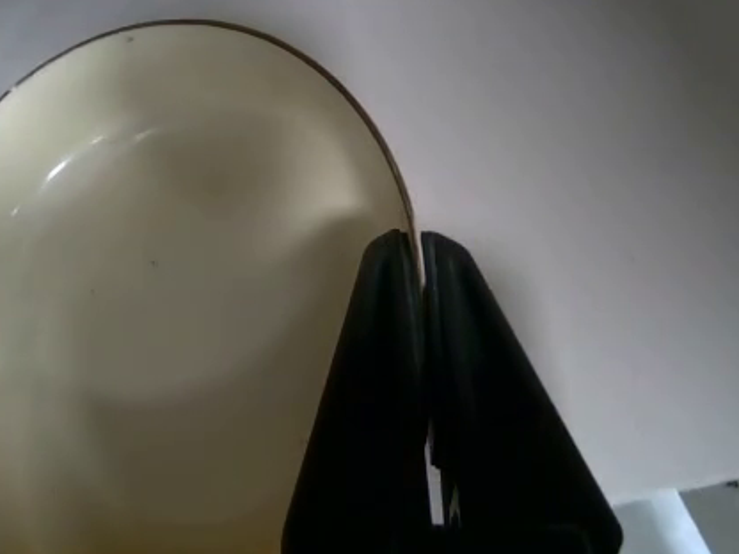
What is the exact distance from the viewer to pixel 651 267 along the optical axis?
0.152 metres

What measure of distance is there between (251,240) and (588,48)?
0.370 ft

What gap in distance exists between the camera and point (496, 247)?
16.2cm

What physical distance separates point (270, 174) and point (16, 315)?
0.271 ft

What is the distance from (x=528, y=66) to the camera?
0.564ft

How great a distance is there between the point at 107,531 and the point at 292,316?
0.073 metres

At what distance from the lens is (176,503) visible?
0.153 m

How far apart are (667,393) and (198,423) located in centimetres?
12.0

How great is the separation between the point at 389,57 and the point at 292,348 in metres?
0.095

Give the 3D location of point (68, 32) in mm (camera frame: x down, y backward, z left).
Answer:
(-88, -209, 108)

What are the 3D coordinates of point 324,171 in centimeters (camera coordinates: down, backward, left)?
(-2.7, -15.0, 1.1)

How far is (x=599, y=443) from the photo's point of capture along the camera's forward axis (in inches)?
5.76

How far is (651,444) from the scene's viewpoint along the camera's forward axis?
0.144 metres

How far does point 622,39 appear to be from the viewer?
16.8 cm

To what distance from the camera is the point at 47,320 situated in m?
0.165

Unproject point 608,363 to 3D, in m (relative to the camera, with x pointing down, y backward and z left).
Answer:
(0.022, -0.149, -0.062)

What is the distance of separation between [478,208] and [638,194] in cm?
4.3

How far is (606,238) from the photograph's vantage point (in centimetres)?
15.6
